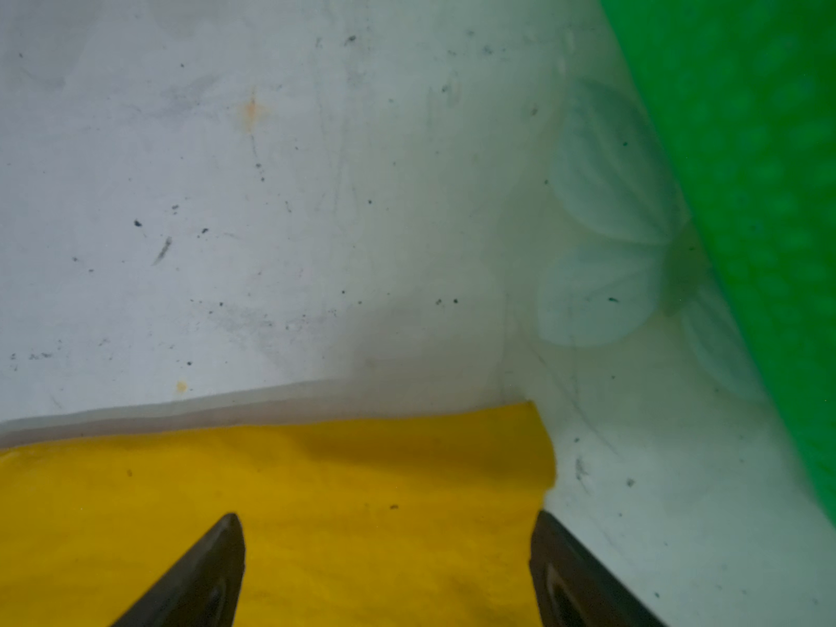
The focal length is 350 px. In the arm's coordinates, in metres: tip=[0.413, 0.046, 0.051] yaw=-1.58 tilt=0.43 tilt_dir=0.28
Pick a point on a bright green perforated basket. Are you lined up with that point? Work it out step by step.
Bright green perforated basket: pixel (790, 217)
Going straight down, the gripper lands at: (394, 477)
Offset right in the picture ≈ 0.091 m
Offset up in the picture ≈ 0.074 m
Picture right, in the arm's axes = (cos(yaw), sin(yaw)) = (cos(-1.58), sin(-1.58)) = (-0.009, -1.000)
Picture up, in the arm's axes = (-sin(yaw), cos(yaw)) = (1.000, -0.009)
Move = offset right · picture right + offset up · picture up = 0.091 · (-0.009, -1.000) + 0.074 · (1.000, -0.009) = (0.073, -0.092) m
Goal = tip + move = (0.413, 0.046) + (0.073, -0.092) = (0.486, -0.046) m
Length of the move = √(0.073² + (-0.092)²) = 0.117 m
Lined up (within 0.02 m)? 0.117 ≥ 0.02, so no
